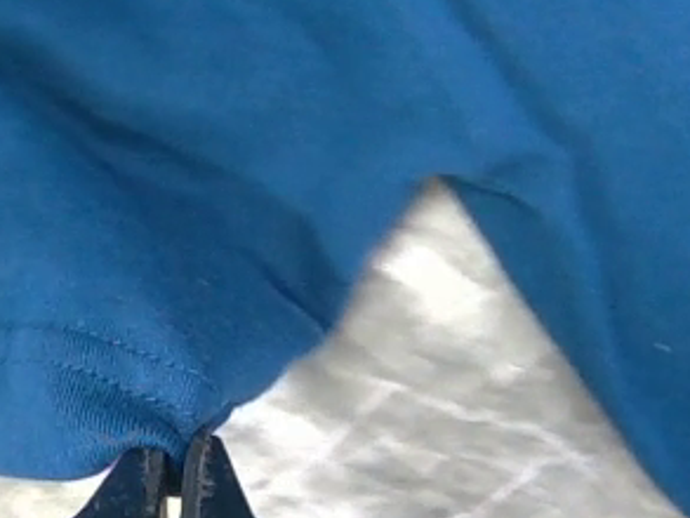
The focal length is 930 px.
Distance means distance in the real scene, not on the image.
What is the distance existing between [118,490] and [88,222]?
71 millimetres

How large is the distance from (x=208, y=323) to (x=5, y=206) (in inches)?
1.97

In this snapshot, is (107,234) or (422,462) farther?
(422,462)

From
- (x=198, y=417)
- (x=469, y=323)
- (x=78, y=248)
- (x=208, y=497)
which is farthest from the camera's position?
(x=469, y=323)

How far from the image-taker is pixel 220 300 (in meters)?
0.161

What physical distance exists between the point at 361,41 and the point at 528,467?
0.091 meters

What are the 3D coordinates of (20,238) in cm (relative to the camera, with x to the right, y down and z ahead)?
(-6.1, -0.4, 17.0)

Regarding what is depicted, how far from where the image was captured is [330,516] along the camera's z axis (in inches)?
7.82

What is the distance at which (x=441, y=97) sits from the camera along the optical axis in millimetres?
179

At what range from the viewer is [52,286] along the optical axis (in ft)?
0.539

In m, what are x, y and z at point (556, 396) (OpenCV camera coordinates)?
(0.042, 0.028, 0.190)

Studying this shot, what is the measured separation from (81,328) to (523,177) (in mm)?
86

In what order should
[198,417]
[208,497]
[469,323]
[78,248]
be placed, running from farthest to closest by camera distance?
[469,323]
[78,248]
[198,417]
[208,497]

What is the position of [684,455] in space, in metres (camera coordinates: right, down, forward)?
(0.065, 0.039, 0.187)

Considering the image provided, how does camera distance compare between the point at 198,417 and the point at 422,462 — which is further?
the point at 422,462

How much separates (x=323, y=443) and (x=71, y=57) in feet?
0.308

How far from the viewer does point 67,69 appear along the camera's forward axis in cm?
17.5

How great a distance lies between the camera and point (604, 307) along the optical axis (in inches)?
7.18

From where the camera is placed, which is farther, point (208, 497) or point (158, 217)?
point (158, 217)

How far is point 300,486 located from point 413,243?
0.058 meters

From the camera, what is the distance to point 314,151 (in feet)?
0.598

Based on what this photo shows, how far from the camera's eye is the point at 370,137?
0.594ft

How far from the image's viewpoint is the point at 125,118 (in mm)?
177
